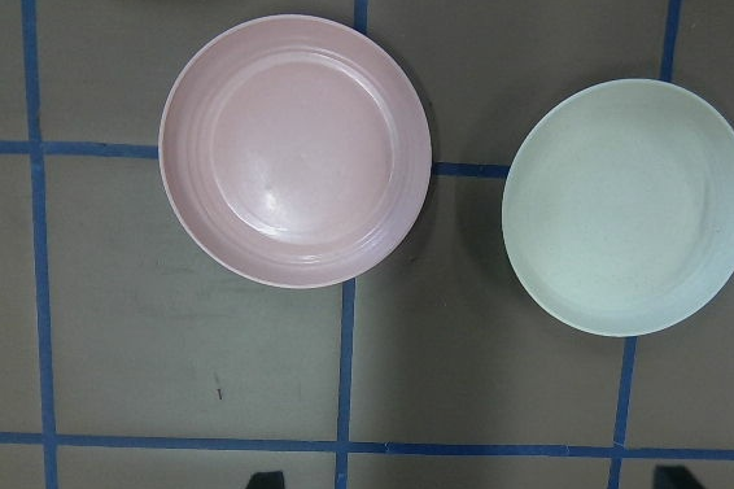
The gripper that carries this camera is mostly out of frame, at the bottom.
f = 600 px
Could you tell me how far to the left or right the pink plate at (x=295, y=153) is from the fingers in inches? Count left as positive.
Answer: +4.3
Should the arm shift up or down, in the image from its camera, to be aimed at the pink plate?
Answer: up
How much farther forward along the tool axis is the pink plate than the fingertips in inches?
Answer: 12.8
